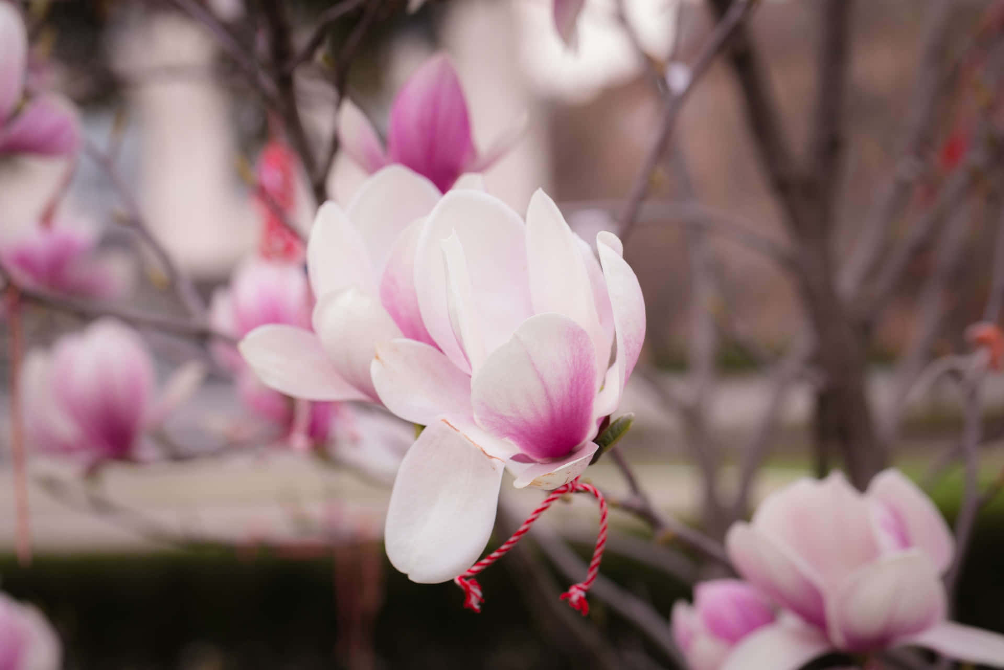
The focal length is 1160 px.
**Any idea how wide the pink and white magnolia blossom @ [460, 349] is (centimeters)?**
9.1 centimeters

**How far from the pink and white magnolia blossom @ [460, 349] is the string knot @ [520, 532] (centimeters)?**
4.9 centimeters

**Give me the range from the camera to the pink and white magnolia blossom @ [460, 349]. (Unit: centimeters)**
29.4 centimeters

